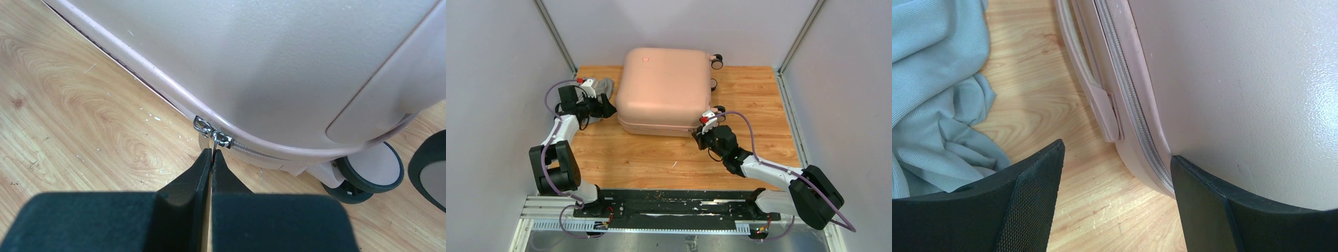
How far must the end effector move forward until its tips are level with the crumpled grey-blue cloth at (x=934, y=79), in centimeters? Roughly is fine.
approx. 7 centimetres

Operator question: is the crumpled grey-blue cloth at (x=934, y=79) to the gripper's left in this view?
yes

